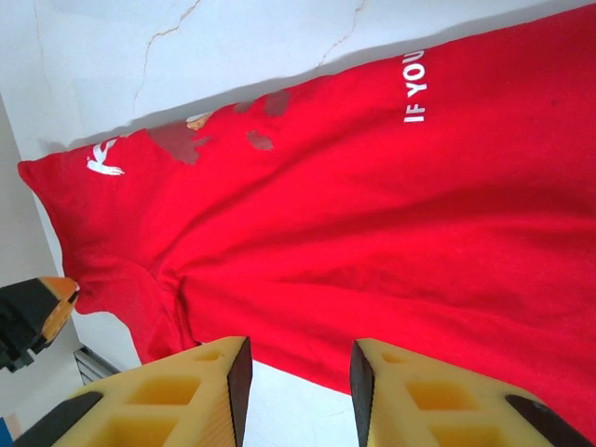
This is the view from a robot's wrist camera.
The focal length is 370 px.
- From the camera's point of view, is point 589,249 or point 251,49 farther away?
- Point 251,49
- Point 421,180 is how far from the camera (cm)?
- Around 17.3 cm
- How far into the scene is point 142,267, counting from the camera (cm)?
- Around 37.4 cm
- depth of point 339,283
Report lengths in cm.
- Around 22.4 cm
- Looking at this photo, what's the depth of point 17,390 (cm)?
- Around 62.6 cm
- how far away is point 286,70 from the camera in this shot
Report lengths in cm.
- Around 20.8 cm
